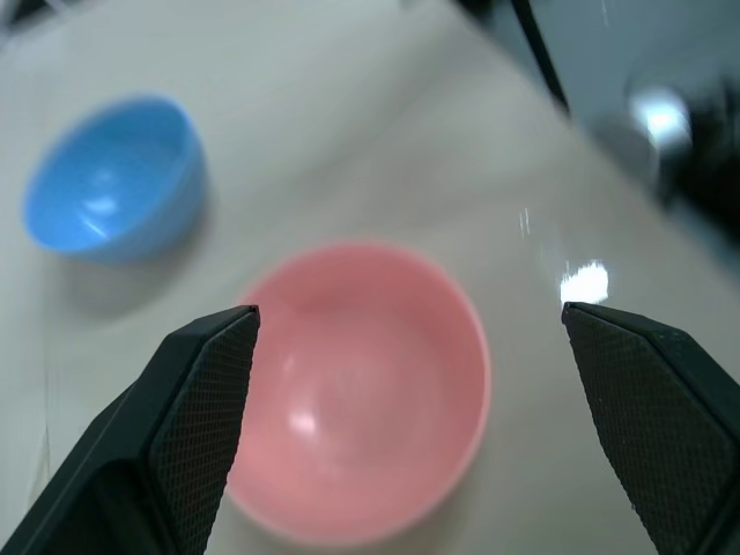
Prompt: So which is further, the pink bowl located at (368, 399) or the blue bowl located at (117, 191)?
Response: blue bowl

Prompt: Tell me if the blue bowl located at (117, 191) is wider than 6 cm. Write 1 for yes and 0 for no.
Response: 1

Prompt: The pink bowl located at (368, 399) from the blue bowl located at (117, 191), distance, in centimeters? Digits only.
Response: 27.1

